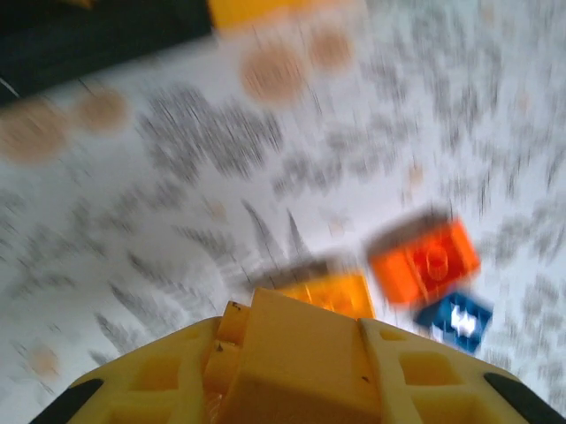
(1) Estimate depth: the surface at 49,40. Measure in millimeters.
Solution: 160 mm.
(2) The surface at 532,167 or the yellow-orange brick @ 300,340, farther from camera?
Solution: The surface at 532,167.
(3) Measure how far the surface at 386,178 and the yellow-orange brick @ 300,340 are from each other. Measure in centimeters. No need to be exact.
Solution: 16 cm.
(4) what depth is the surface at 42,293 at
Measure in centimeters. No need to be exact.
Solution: 19 cm.
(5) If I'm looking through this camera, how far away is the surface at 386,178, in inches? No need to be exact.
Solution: 9 in.
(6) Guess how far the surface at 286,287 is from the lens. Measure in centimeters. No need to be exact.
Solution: 21 cm.
